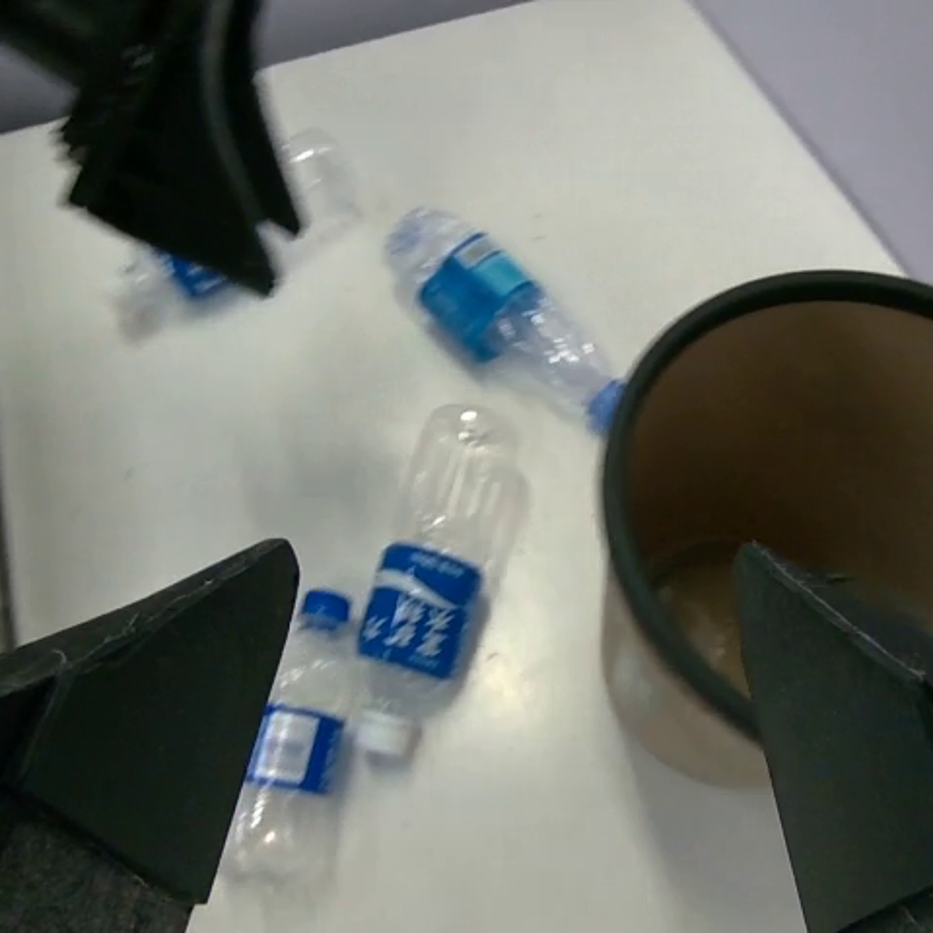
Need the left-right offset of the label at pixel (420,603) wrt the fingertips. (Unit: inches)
left by 2.5 in
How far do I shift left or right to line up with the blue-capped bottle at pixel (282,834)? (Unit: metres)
left by 0.133 m
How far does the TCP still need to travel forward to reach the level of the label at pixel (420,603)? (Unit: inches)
5.3 in
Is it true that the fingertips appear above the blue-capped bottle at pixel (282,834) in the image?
yes
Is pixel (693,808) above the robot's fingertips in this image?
no
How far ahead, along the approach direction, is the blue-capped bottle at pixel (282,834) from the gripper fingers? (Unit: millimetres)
26 mm
